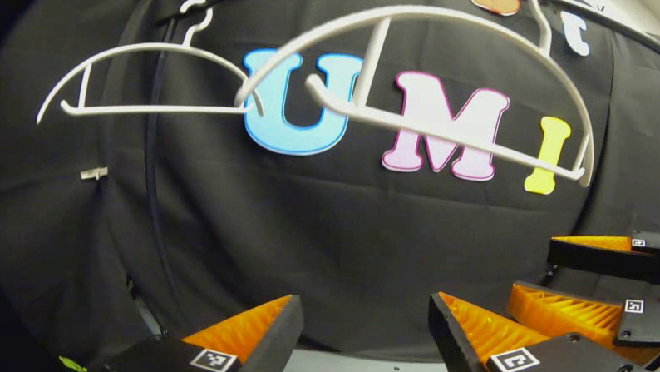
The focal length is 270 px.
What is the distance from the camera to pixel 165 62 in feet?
0.982

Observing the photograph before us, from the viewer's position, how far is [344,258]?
755 mm

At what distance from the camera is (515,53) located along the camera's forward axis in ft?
1.881

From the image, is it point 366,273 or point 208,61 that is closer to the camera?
point 208,61

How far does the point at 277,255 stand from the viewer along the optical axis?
76.3 cm

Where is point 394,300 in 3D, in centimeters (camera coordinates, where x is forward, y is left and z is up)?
(79.8, -20.3, -44.0)

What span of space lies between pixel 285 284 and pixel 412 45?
896 mm

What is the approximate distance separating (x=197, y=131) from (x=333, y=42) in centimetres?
46.2

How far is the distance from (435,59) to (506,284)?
3.023 ft

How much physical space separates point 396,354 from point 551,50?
1489 mm

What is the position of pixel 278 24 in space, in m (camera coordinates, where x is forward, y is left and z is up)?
(0.608, 0.161, 0.505)

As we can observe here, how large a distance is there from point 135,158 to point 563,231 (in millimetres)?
1553

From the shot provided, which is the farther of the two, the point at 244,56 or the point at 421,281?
the point at 421,281

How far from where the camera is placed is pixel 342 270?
76.9 cm

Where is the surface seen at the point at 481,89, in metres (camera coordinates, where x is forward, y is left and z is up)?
(0.613, -0.420, 0.309)

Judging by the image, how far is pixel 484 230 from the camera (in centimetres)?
70.8

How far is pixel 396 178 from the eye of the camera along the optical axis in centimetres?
67.6

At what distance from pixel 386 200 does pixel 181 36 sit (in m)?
0.852

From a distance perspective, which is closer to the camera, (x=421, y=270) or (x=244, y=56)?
(x=244, y=56)

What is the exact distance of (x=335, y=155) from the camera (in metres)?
0.667

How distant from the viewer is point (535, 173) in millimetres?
647
